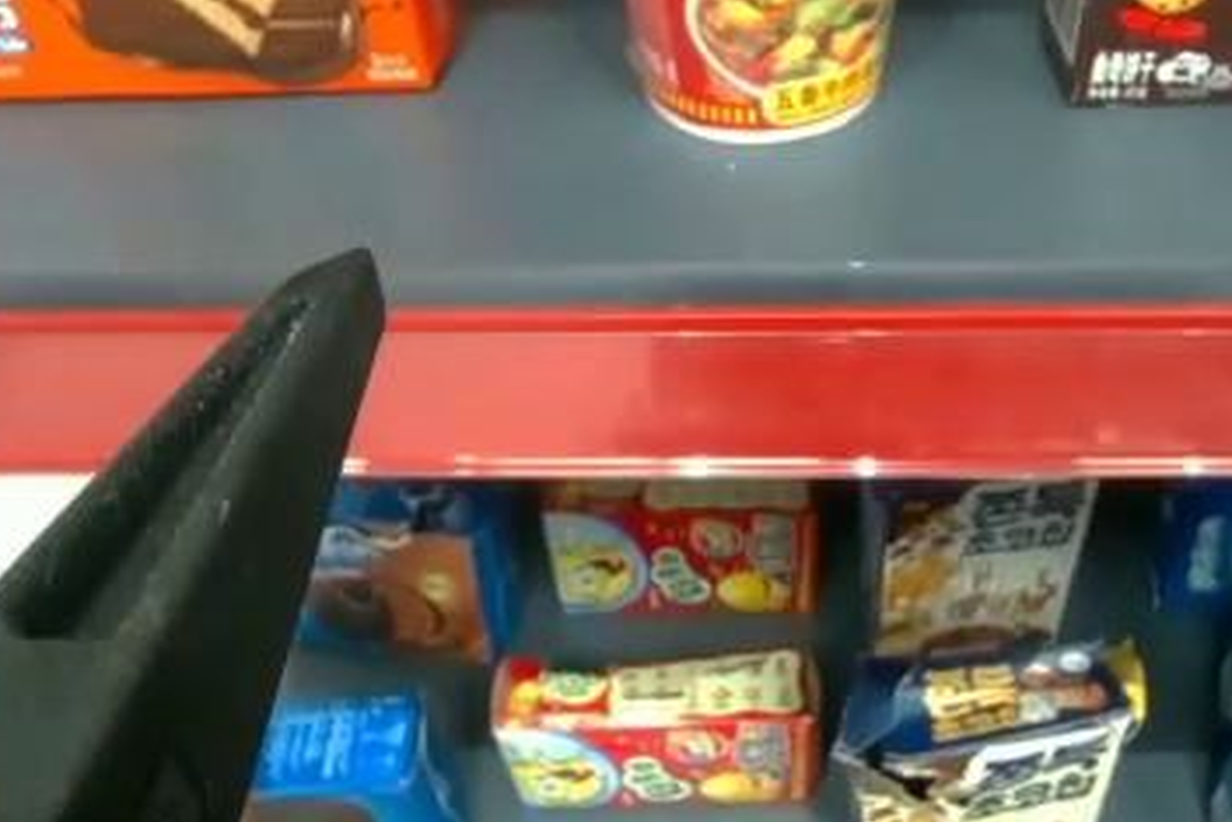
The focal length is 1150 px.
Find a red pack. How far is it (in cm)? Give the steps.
Location: (670, 732)
Edges: (495, 734), (813, 726)
Span in the image = sqrt((813 - 495)^2 + (734 - 726)^2) = 318 px
Physical span: about 15.6 cm
Distance from the camera = focal length * physical span / span in the image = 1150 * 15.6 / 318 = 56.4 cm
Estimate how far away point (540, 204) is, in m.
0.29
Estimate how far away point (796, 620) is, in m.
0.69
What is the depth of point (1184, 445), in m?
0.27
